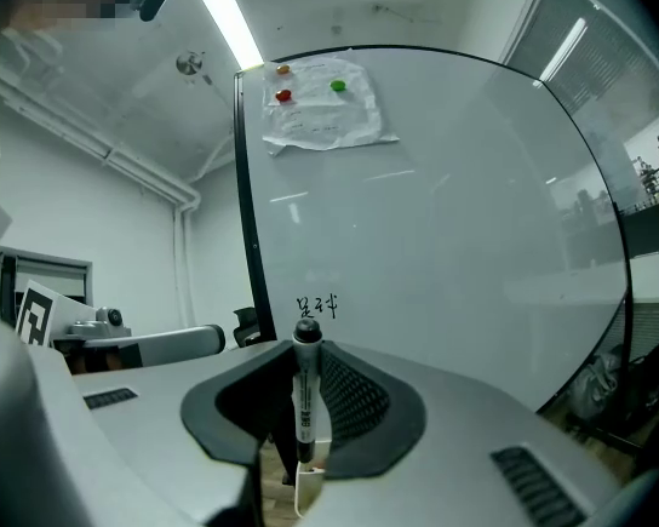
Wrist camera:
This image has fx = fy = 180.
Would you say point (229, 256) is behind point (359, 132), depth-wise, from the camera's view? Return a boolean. true
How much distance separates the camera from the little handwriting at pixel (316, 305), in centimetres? 21.9 centimeters
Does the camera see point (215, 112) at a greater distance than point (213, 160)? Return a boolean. false
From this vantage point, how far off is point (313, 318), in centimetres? 21.7 centimeters
